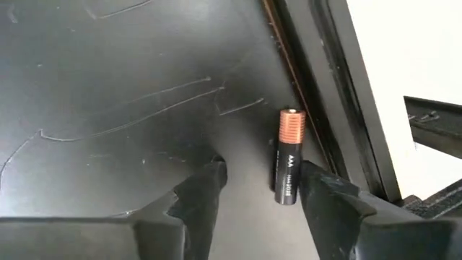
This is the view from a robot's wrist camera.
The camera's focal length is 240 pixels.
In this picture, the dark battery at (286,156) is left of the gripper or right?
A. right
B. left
A.
